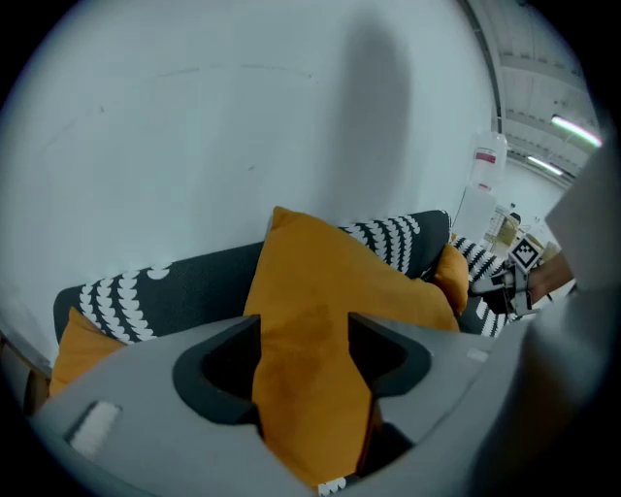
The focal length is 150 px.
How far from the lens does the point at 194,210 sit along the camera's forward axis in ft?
0.60

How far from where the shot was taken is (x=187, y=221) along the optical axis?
0.611ft

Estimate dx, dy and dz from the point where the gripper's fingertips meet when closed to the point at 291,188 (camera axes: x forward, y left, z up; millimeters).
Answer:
(129, 40, 153)

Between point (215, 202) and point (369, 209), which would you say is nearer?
point (215, 202)

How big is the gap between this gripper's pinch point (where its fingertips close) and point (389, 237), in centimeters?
33.3

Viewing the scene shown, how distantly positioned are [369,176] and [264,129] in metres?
0.23

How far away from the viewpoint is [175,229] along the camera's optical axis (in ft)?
0.59

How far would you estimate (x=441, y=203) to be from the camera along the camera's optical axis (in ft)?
1.82

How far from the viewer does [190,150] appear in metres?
0.14

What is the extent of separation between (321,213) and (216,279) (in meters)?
0.23

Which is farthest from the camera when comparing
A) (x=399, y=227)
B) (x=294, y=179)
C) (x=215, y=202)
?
(x=399, y=227)

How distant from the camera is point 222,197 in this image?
0.20 m

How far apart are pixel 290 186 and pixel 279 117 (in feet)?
0.37

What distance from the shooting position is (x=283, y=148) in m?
0.20

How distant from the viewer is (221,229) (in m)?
0.22

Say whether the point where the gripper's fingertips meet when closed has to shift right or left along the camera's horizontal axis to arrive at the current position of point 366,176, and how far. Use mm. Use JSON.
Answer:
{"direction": "right", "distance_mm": 117}

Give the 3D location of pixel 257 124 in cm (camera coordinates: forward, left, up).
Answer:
(17.0, 7.6, 17.9)

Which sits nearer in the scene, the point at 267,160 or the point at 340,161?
the point at 267,160

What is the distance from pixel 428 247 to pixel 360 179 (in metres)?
0.43

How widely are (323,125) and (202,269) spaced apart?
0.32m

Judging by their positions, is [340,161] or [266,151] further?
[340,161]

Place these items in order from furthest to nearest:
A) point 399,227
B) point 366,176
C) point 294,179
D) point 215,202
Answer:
point 399,227, point 366,176, point 294,179, point 215,202

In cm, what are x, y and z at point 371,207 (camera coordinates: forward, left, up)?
(33.9, -15.0, 9.9)

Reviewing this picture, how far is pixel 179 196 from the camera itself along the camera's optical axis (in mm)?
165

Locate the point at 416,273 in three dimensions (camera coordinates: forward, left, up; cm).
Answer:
(48.5, -40.8, -10.0)

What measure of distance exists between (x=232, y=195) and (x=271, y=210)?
0.07m

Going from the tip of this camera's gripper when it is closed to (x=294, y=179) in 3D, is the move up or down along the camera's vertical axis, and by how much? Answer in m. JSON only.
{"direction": "up", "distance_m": 0.169}
